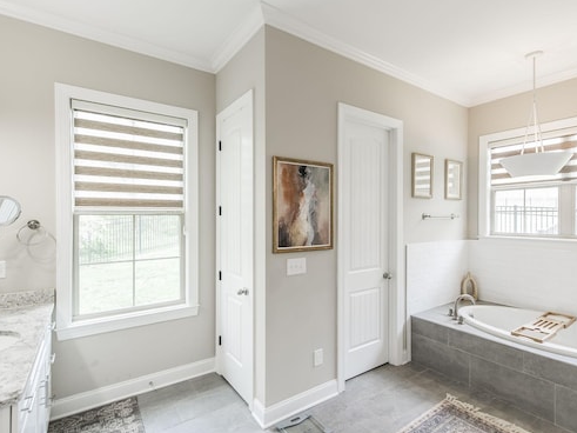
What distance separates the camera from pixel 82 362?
239 cm

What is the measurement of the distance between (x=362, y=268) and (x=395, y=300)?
498 mm

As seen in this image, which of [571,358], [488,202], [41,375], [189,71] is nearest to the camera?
[41,375]

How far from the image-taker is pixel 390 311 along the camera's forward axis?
293 centimetres

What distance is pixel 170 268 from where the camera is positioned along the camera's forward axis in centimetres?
277

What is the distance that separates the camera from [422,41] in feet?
7.98

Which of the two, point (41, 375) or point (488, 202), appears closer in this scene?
point (41, 375)

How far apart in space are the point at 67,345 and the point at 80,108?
1691mm

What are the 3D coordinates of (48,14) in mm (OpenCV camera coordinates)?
(-1603, -1358, 2246)

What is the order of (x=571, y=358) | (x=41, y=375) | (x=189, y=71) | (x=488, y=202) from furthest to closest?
(x=488, y=202) → (x=189, y=71) → (x=571, y=358) → (x=41, y=375)

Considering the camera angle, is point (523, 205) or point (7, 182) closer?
point (7, 182)

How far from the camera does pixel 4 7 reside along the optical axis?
215 cm

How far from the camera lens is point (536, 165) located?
2.33 metres

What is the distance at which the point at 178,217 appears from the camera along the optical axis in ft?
9.19

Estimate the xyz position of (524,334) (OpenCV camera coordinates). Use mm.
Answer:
(1898, 946, 2416)

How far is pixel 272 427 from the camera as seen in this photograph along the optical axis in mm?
2117

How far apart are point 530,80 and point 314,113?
2.40 m

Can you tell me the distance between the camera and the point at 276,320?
2.19 metres

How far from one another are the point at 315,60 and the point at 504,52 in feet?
5.34

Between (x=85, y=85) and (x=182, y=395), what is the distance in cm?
244

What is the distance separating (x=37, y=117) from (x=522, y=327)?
405cm

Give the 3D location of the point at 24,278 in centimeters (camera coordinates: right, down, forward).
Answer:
(-175, 41, 223)

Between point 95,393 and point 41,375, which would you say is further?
point 95,393
